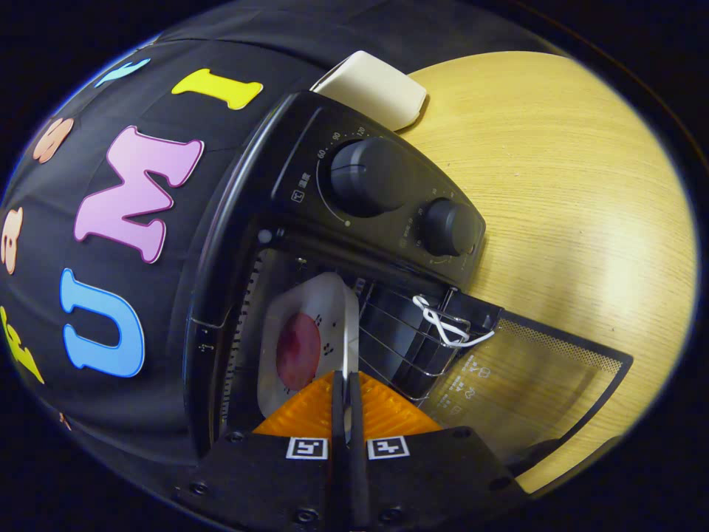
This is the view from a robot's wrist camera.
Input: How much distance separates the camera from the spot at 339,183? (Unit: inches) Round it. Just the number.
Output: 3
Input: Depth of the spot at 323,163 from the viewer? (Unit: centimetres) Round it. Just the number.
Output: 9
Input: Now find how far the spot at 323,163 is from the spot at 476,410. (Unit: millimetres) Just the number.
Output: 213
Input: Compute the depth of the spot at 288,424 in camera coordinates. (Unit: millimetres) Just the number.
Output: 78
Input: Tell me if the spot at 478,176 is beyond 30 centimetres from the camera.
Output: No.
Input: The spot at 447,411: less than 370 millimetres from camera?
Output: Yes.
